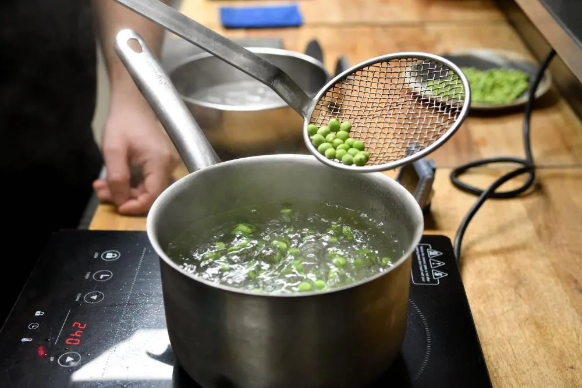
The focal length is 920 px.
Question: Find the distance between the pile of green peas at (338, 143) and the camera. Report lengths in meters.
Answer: Somewhere near 0.620 meters.

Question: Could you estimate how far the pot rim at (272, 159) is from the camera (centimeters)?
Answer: It's about 61.2 centimeters away.

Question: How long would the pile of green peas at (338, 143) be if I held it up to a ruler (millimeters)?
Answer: 47 millimeters.

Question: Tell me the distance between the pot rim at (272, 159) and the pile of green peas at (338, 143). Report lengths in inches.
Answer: Close to 1.8 inches.

